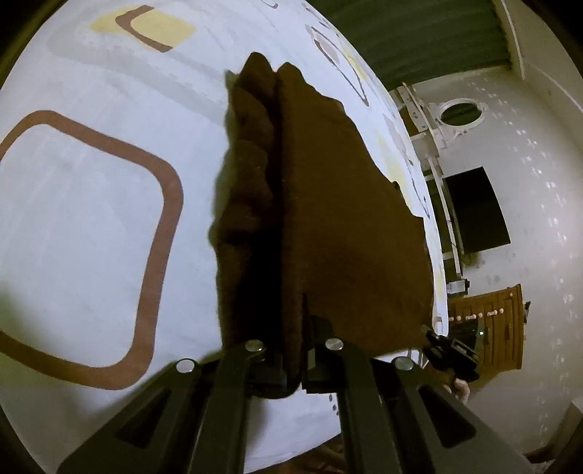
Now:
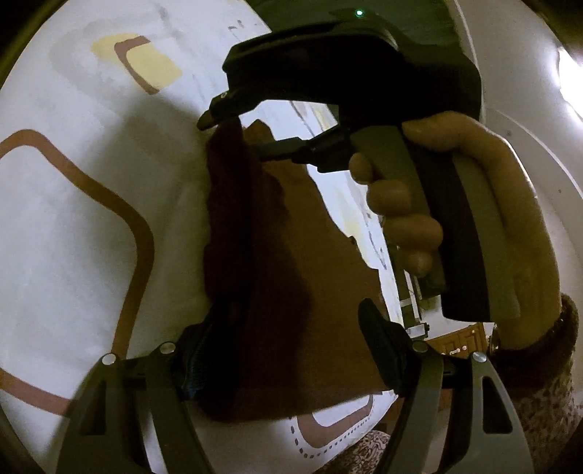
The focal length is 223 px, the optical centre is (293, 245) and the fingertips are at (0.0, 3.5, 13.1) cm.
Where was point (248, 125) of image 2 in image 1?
[277, 68]
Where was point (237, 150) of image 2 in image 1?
[266, 90]
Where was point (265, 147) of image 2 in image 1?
[297, 87]
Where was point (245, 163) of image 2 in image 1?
[276, 102]
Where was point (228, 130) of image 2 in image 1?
[252, 71]
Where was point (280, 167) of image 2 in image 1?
[314, 107]
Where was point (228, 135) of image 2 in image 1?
[256, 76]
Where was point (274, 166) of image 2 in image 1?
[308, 105]
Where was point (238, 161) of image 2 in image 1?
[266, 100]
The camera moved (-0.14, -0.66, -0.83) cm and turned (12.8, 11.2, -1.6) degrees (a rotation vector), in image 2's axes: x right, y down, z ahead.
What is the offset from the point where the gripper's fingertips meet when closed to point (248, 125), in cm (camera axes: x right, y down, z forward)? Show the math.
In image 1: (277, 68)
Lens distortion: too large to triangulate
Estimated depth ≈ 19.6 cm
Right of the camera ≈ -4.5 cm
Down from the camera ≈ -12.0 cm
From the fingertips = (right, down, depth) - fingertips = (-4.5, -12.0, 19.6) - (0.0, 3.5, 13.1) = (-4.5, -15.5, 6.5) cm
Is that point where the fingertips would close? no
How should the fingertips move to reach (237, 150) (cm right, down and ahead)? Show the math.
In image 1: (266, 90)
Lens distortion: too large to triangulate
Estimated depth ≈ 14.2 cm
Right of the camera ≈ -4.0 cm
Down from the camera ≈ -6.6 cm
From the fingertips = (right, down, depth) - fingertips = (-4.0, -6.6, 14.2) - (0.0, 3.5, 13.1) = (-4.0, -10.1, 1.1) cm
Is that point where the fingertips would close? no
